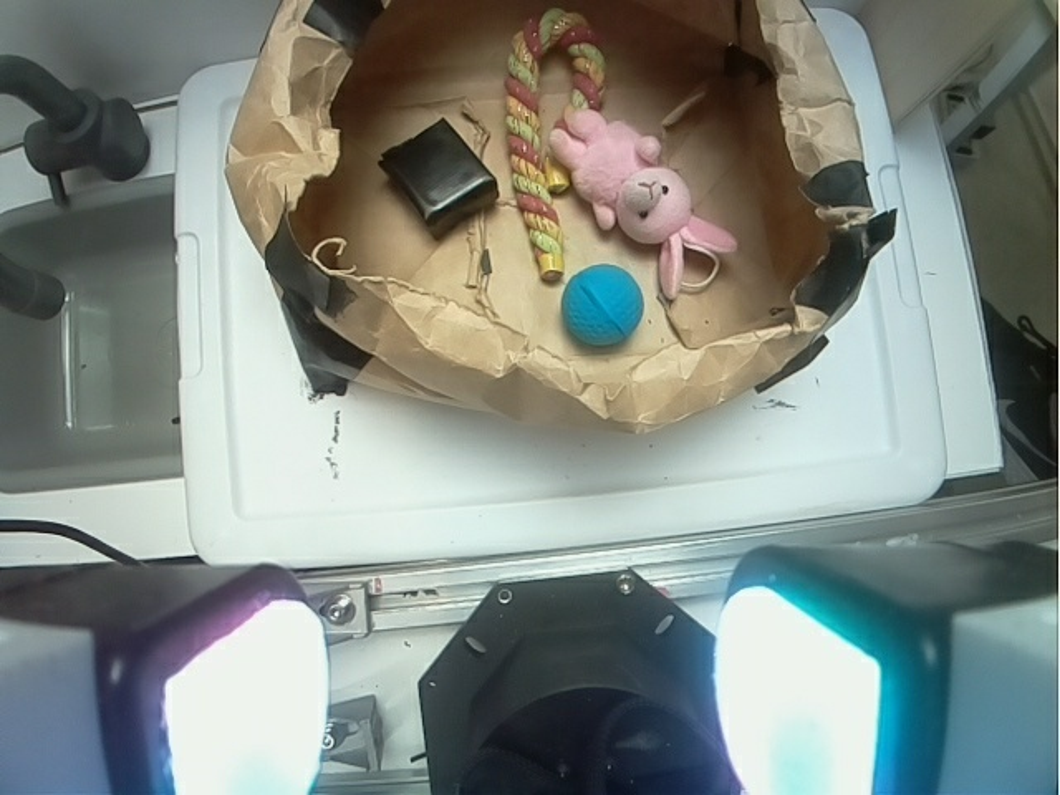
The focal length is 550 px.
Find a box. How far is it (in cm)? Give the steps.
Location: (438, 174)
Opposite edges: (411, 138), (470, 216)
Apparent span = sqrt((470 - 411)^2 + (216 - 138)^2) = 98 px
Actual span ≈ 5.0 cm
Depth = focal length * actual span / apparent span = 550 * 5.0 / 98 = 28.1 cm
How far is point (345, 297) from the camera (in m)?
0.187
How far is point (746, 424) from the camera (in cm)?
28.4
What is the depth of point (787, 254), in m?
0.274
